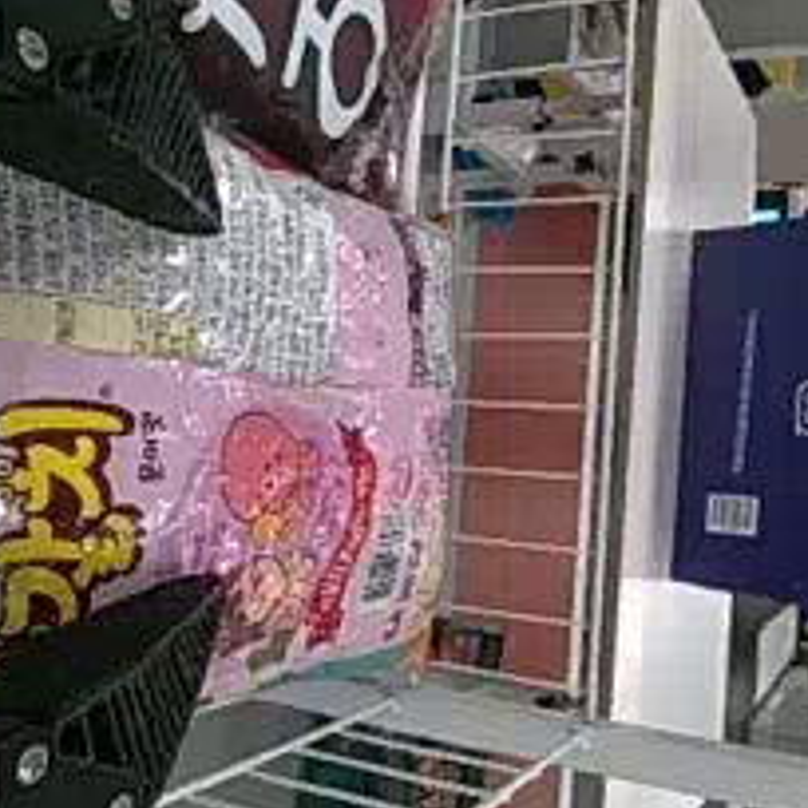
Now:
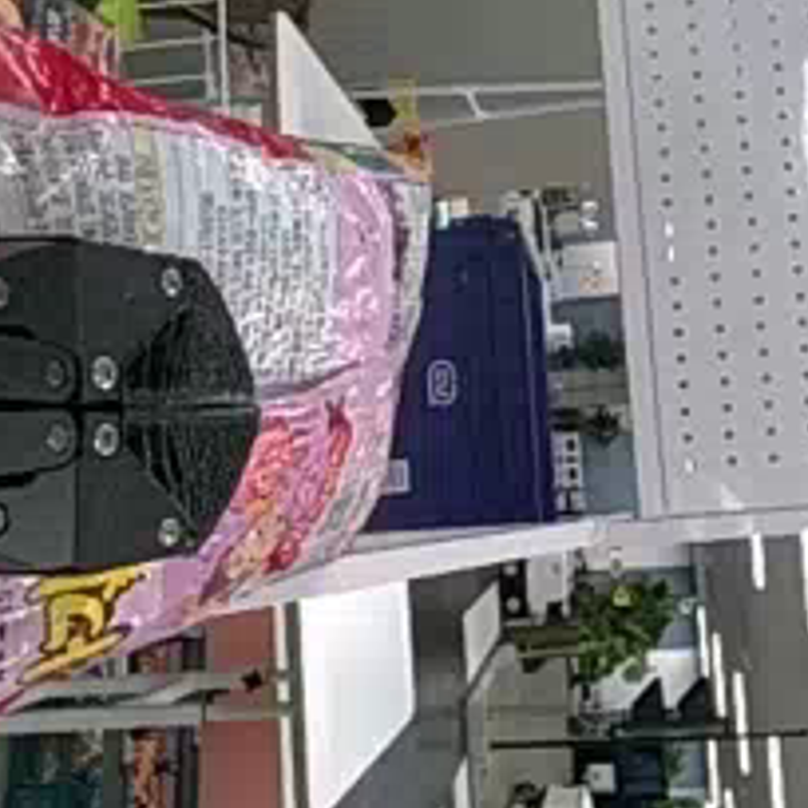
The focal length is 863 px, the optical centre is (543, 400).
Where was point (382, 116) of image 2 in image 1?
[754, 84]
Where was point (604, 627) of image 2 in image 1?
out of view
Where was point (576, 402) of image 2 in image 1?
out of view
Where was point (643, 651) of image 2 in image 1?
out of view
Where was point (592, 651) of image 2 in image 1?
out of view
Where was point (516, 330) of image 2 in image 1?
out of view
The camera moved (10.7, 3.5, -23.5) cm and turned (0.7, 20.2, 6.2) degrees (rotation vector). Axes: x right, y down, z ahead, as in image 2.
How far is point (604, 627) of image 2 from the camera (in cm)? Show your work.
Match in image 1: out of view, so can't triangulate
Depth ≈ 883.5 cm
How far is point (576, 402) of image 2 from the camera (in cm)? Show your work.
Match in image 1: out of view, so can't triangulate
Depth ≈ 1525.6 cm
